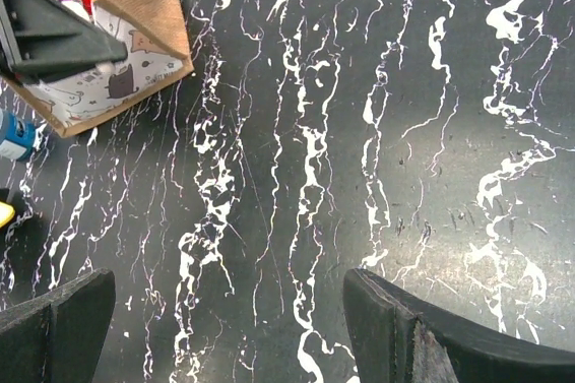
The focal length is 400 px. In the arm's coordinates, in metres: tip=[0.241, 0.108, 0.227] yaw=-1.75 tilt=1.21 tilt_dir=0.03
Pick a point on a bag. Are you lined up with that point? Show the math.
Bag: at (140, 13)
Going straight down, the gripper lands at: (360, 312)
Error right in the picture ≈ -0.149 m
Error up in the picture ≈ 0.266 m
Picture right, in the arm's axes = (cos(yaw), sin(yaw)) = (cos(-1.75), sin(-1.75)) = (-0.178, -0.984)
Picture up, in the arm's axes = (-sin(yaw), cos(yaw)) = (0.984, -0.178)
Move = error right × picture right + error up × picture up = -0.149 × (-0.178, -0.984) + 0.266 × (0.984, -0.178) = (0.288, 0.099) m
New position = tip + move = (0.241, 0.108) + (0.288, 0.099) = (0.529, 0.207) m
Length of the move = √(0.288² + 0.099²) = 0.305 m
Lined up (within 0.02 m)? 0.305 ≥ 0.02, so no
